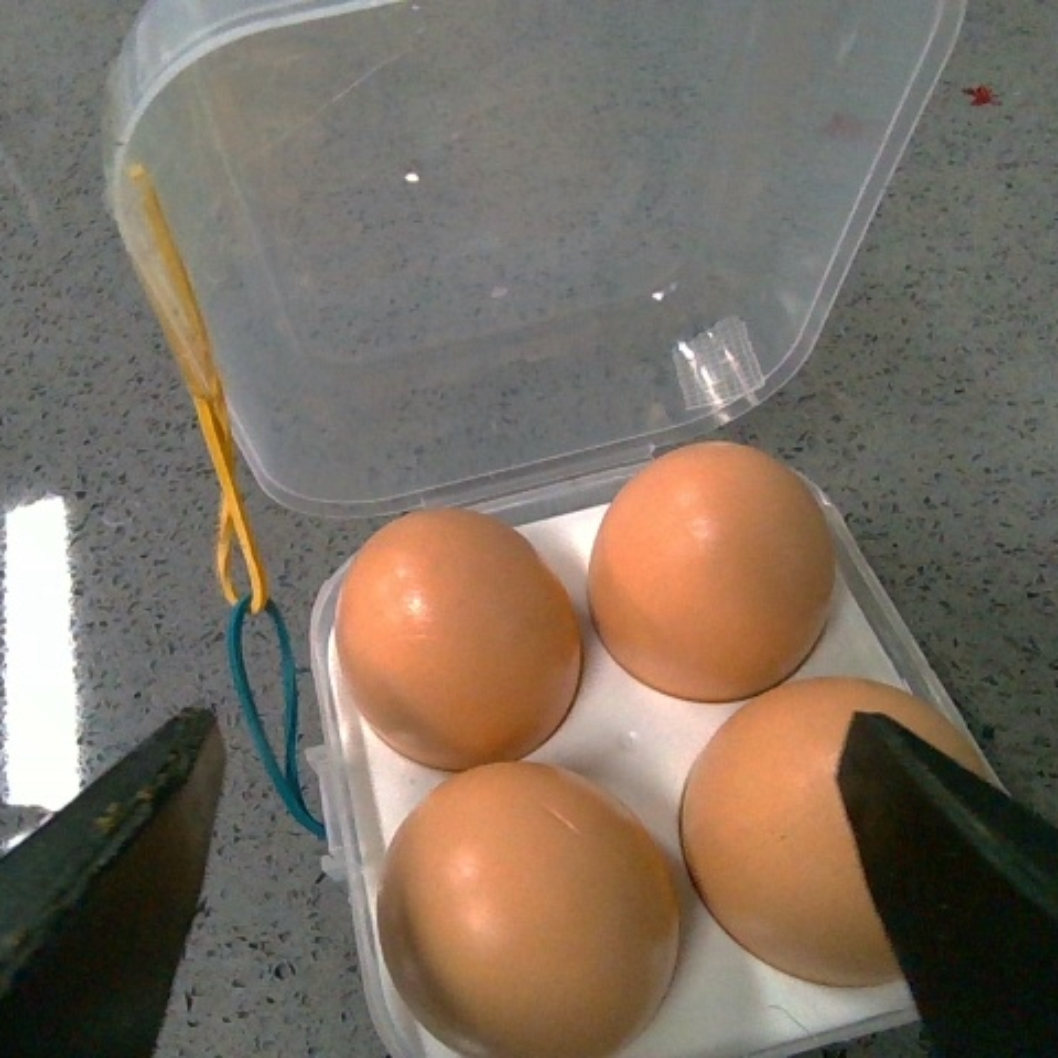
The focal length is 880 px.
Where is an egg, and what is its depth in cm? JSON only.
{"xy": [527, 902], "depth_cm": 11.2}
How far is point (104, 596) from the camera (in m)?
0.219
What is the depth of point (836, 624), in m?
0.155
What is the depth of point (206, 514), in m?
0.229
